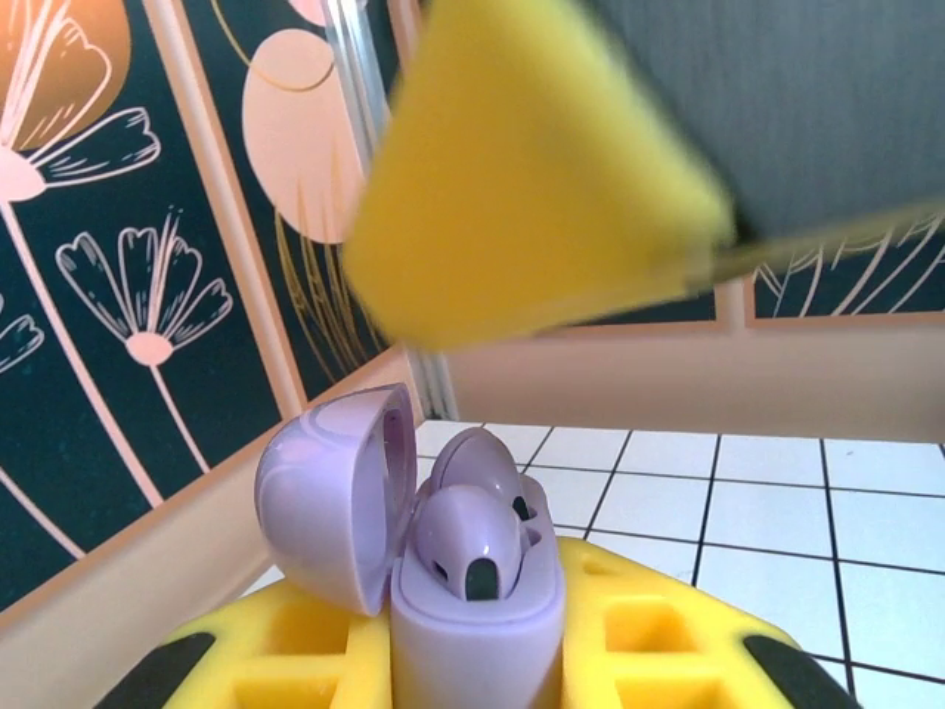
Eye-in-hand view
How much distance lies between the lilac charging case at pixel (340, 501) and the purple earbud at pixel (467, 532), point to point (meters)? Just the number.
0.014
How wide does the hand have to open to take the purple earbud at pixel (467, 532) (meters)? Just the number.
0.012
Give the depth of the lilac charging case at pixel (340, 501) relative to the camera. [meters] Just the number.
0.061
